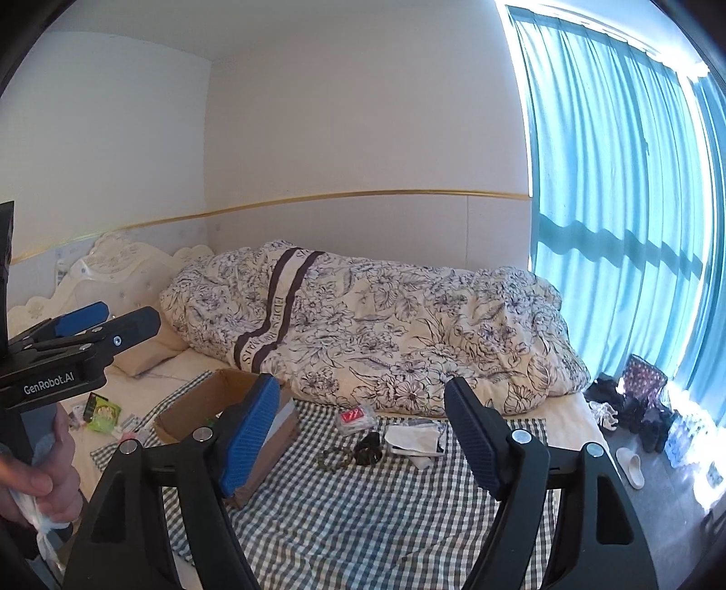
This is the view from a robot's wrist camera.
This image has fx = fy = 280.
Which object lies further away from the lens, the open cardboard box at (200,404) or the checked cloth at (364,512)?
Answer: the open cardboard box
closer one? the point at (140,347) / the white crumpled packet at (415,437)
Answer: the white crumpled packet at (415,437)
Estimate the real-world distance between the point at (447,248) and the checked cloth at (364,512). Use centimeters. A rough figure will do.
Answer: approximately 120 cm
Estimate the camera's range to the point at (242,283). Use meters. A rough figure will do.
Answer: approximately 1.11 m
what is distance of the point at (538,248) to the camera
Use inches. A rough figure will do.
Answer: approximately 49 in
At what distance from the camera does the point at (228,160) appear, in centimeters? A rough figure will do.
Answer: approximately 157 cm
